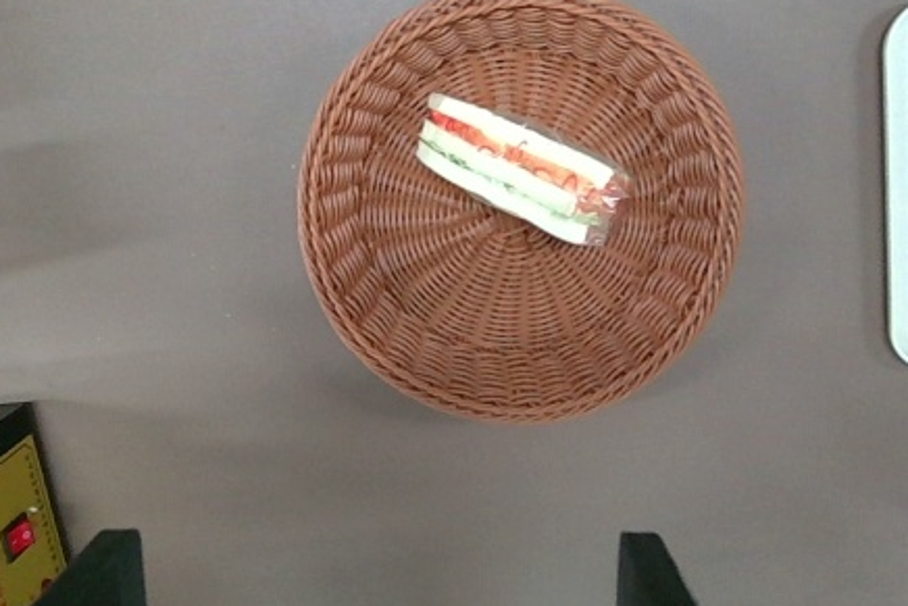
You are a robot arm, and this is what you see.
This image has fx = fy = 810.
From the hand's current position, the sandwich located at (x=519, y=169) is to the right.
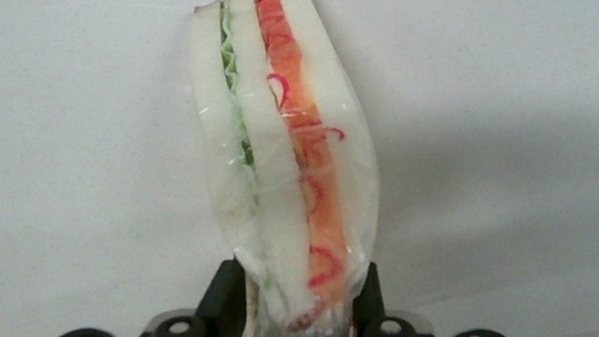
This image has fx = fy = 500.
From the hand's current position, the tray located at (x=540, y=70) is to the right.
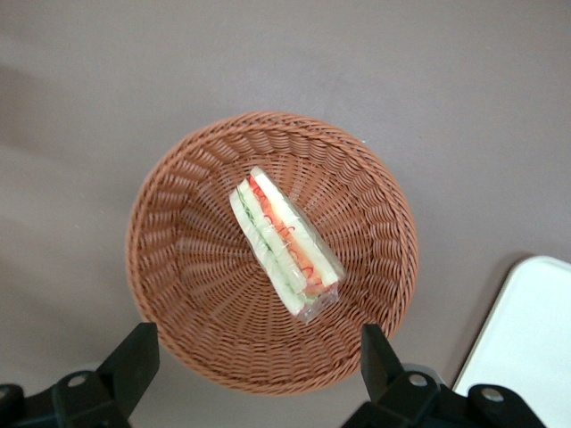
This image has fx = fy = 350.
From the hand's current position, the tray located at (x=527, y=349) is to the right.
